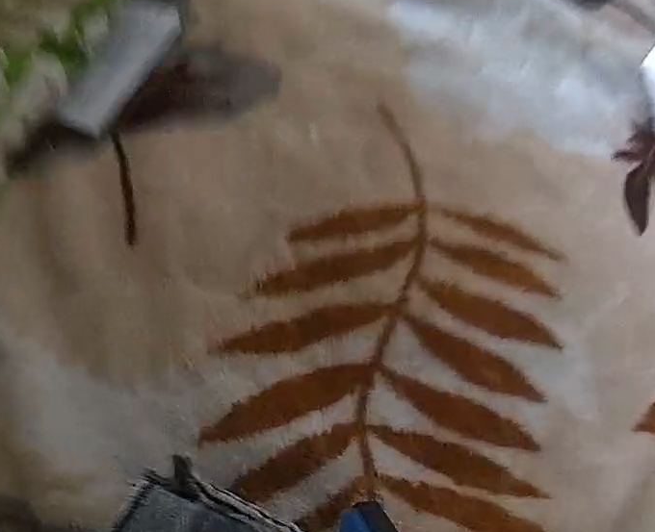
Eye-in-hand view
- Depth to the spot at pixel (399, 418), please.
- 6.5 inches or so.
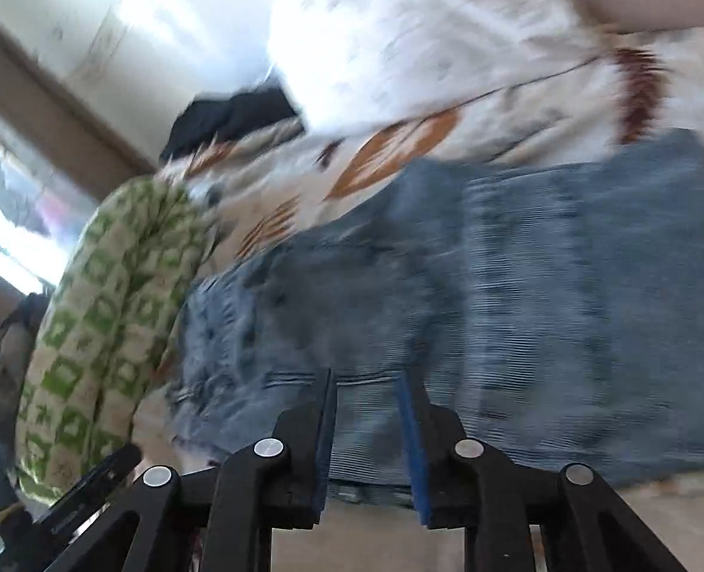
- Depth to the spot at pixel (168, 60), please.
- 30.9 inches or so.
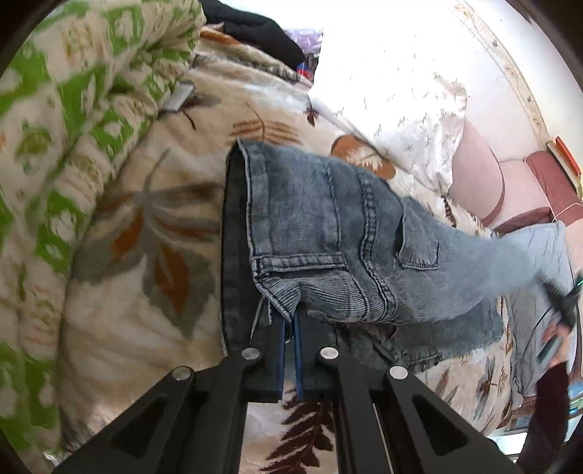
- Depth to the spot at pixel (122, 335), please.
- 4.0 inches or so.
